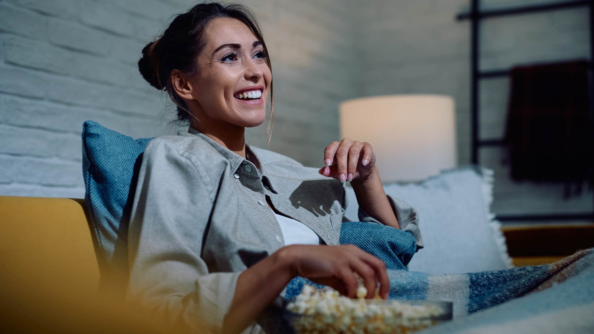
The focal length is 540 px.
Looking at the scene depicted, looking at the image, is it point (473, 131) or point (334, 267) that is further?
point (473, 131)

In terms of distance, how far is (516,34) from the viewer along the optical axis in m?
3.06

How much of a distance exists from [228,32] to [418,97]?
1300 mm

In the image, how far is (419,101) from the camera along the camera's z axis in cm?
227

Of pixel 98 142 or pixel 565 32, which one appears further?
pixel 565 32

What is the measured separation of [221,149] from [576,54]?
8.41ft

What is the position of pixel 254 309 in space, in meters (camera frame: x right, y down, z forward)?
(-0.06, 0.19, 0.71)

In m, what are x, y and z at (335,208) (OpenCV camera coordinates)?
(0.09, 0.10, 1.23)

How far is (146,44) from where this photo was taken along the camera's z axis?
184 centimetres

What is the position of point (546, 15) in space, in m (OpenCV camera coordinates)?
(1.39, -0.84, 3.00)

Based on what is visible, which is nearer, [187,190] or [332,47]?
[187,190]

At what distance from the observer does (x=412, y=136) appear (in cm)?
225

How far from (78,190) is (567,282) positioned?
133 centimetres

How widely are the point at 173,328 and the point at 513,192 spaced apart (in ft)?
8.74

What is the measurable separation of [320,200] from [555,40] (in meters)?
2.36

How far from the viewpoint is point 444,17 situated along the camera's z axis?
324 cm

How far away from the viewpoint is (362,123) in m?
2.32

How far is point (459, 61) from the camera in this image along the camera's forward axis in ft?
10.5

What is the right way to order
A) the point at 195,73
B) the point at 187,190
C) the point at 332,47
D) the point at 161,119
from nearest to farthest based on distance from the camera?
the point at 187,190
the point at 195,73
the point at 161,119
the point at 332,47

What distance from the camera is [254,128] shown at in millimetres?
2326

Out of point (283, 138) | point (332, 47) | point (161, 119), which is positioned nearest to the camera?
point (161, 119)

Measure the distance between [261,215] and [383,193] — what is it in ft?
1.31

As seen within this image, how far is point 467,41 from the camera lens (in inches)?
125
